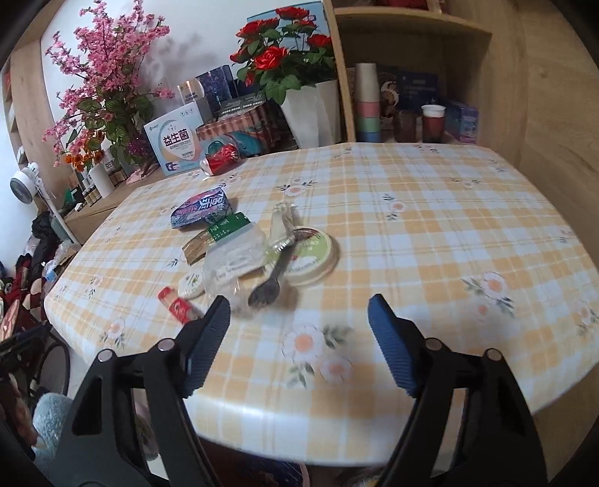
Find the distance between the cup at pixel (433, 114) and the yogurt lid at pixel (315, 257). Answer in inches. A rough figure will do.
Somewhere around 21 in.

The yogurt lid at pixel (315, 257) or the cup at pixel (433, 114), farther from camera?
The cup lies farther out.

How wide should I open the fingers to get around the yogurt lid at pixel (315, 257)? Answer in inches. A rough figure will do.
Probably around 2 in.

